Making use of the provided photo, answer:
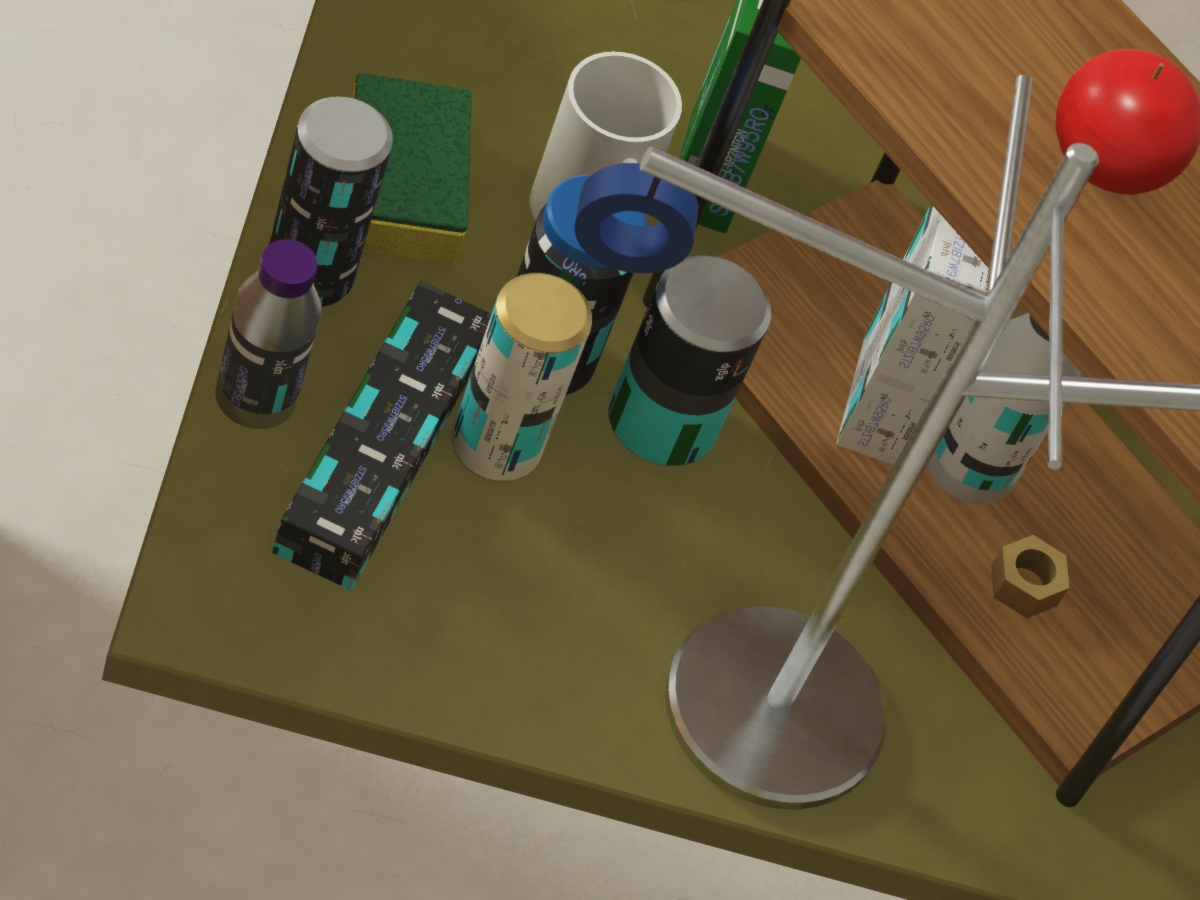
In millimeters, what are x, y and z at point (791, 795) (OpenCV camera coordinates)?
(103, 187, 1696)

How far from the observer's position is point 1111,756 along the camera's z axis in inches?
67.12

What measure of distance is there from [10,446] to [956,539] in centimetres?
122.6

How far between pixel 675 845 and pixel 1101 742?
3.495 ft

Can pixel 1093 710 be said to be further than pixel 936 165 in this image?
Yes

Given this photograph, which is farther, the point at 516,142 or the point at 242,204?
the point at 242,204

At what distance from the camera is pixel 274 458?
175.8cm

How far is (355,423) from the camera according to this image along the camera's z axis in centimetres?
174.0

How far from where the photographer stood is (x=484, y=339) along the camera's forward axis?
5.627 ft

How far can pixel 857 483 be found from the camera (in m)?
1.82

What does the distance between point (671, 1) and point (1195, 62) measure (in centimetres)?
153.3

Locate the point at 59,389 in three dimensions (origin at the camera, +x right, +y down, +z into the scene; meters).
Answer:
(-0.490, -0.055, 2.844)

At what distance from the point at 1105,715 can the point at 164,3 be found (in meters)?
1.65

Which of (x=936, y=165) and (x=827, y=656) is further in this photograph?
(x=827, y=656)

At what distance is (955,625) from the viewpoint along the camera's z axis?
1781mm

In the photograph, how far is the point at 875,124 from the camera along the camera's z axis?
164.8 centimetres

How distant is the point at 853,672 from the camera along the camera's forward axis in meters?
1.75
